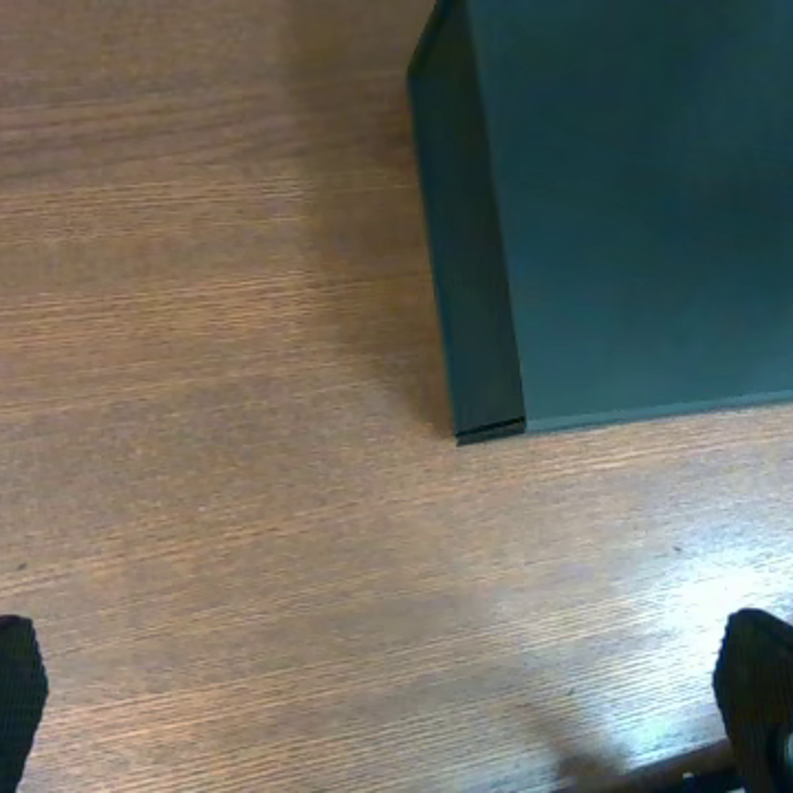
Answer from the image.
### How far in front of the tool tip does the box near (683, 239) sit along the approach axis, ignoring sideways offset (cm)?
20.3 centimeters

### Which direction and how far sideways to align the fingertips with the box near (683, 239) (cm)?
11.5 centimeters right

